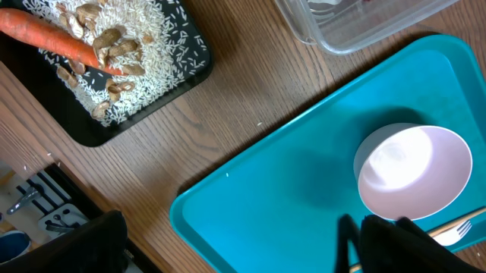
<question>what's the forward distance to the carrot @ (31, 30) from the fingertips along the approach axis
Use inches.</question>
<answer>About 7.8 in, forward only.</answer>
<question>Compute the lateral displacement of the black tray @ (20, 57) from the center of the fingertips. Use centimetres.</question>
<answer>24.9 cm left, more or less.</answer>
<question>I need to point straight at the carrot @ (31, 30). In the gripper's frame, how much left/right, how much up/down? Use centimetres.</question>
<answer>The gripper should go 21.5 cm left and 6.1 cm up.</answer>
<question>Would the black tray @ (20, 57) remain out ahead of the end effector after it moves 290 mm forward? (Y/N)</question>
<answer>N.</answer>
